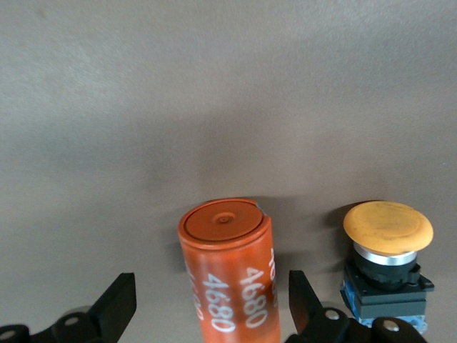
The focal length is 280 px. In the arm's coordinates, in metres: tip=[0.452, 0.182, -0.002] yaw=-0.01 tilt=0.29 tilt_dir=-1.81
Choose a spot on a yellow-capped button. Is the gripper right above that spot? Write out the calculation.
Yellow-capped button: pixel (389, 228)
Going straight down, the gripper lands at: (213, 279)
Offset right in the image ≈ 0.088 m
Offset up in the image ≈ 0.044 m
Image right, in the arm's axes = (cos(yaw), sin(yaw)) = (cos(-0.01), sin(-0.01)) = (1.000, -0.010)
Image up, in the arm's axes = (-sin(yaw), cos(yaw)) = (0.010, 1.000)
Move = offset right × image right + offset up × image up = 0.088 × (1.000, -0.010) + 0.044 × (0.010, 1.000) = (0.088, 0.043) m
Target = tip + move = (0.452, 0.182) + (0.088, 0.043) = (0.540, 0.225) m
Length of the move = √(0.088² + 0.043²) = 0.098 m
Lined up (within 0.02 m)? 0.098 ≥ 0.02, so no
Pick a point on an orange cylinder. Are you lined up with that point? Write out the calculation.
Orange cylinder: pixel (226, 237)
Going straight down, the gripper lands at: (213, 279)
Offset right in the image ≈ 0.011 m
Offset up in the image ≈ 0.046 m
Image right, in the arm's axes = (cos(yaw), sin(yaw)) = (cos(-0.01), sin(-0.01)) = (1.000, -0.010)
Image up, in the arm's axes = (-sin(yaw), cos(yaw)) = (0.010, 1.000)
Move = offset right × image right + offset up × image up = 0.011 × (1.000, -0.010) + 0.046 × (0.010, 1.000) = (0.011, 0.046) m
Target = tip + move = (0.452, 0.182) + (0.011, 0.046) = (0.463, 0.228) m
Length of the move = √(0.011² + 0.046²) = 0.047 m
Lined up (within 0.02 m)? 0.047 ≥ 0.02, so no
